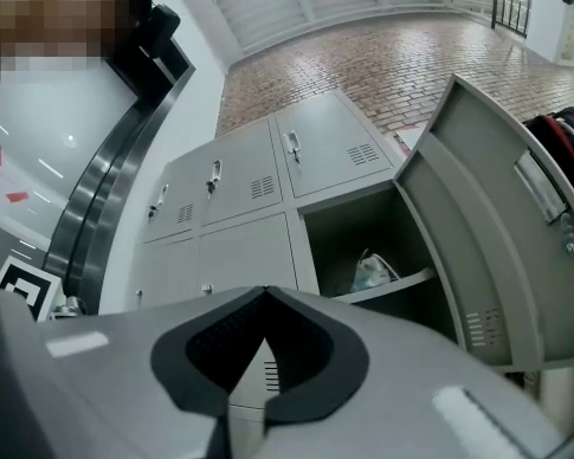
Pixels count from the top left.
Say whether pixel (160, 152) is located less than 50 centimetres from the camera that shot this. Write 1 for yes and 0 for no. 0
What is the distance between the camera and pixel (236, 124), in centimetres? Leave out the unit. 141.9
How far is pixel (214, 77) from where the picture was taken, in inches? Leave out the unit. 71.2
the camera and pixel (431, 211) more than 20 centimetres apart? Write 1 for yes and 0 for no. 1
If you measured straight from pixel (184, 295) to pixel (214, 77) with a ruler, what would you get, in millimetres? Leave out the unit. 2761
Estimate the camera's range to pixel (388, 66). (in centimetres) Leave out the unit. 109.2
